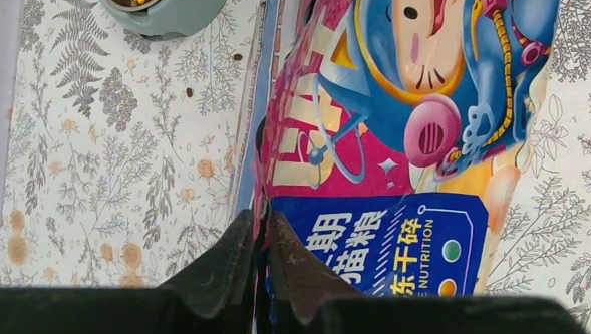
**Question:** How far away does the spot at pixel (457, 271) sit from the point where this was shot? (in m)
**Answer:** 0.225

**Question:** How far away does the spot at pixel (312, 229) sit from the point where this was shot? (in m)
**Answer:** 0.166

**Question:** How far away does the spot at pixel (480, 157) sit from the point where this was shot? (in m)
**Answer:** 0.222

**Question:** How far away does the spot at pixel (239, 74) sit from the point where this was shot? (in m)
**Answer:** 0.435

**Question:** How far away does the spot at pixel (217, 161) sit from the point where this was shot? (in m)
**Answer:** 0.447

